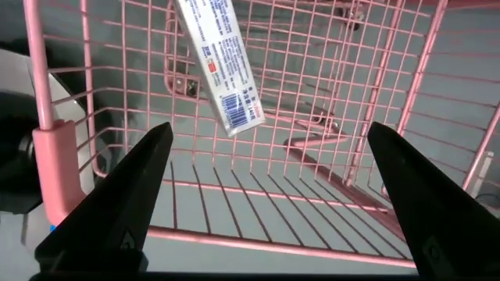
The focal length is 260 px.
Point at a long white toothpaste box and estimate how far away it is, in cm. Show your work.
Position in the image: (207, 16)
Edges: (201, 69), (246, 55)
Apparent size = √((246 − 201)² + (69 − 55)²) = 47 px
Real size ≈ 4.2 cm
Distance = focal length × real size ÷ apparent size = 260 × 4.2 ÷ 47 = 23.2 cm
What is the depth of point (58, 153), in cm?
17.7
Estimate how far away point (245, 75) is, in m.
0.237
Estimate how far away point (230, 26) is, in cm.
22.0
